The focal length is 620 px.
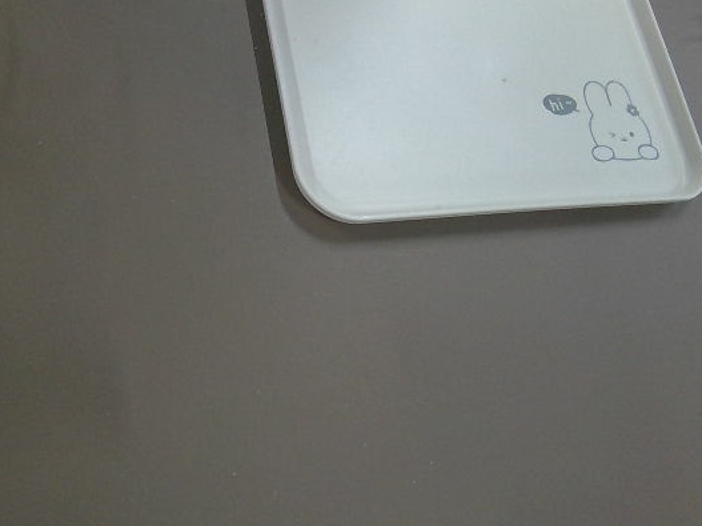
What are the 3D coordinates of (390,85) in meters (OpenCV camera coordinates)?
(0.025, -0.110, 0.388)

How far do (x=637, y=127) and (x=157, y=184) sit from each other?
33.8 centimetres

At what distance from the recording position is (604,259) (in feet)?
1.335

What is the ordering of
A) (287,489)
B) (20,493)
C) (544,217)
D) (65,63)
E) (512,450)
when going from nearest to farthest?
(20,493)
(287,489)
(65,63)
(512,450)
(544,217)

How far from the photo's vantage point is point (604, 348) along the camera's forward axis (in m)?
0.385

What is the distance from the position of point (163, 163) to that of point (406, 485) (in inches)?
8.22

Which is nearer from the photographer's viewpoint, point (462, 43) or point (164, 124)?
point (164, 124)

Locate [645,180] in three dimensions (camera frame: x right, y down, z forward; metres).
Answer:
(0.204, -0.057, 0.439)

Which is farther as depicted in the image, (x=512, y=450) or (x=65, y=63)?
(x=512, y=450)

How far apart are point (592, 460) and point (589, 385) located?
0.043 m

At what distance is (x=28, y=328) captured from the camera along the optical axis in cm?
27.6

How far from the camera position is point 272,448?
298 millimetres

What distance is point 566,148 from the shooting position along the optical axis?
16.65 inches

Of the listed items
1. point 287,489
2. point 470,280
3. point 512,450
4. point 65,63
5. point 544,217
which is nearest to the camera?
point 287,489

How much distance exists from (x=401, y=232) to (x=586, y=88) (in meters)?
0.194

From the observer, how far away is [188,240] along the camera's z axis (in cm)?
31.4

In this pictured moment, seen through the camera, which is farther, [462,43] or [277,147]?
[462,43]

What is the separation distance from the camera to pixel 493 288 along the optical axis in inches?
14.56

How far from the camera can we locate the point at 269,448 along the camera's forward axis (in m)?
0.297

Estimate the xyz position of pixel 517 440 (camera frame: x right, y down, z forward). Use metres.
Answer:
(0.092, 0.098, 0.346)

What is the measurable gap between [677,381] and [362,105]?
26.2 cm

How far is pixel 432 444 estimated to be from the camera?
0.327 m

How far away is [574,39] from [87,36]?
0.333 meters
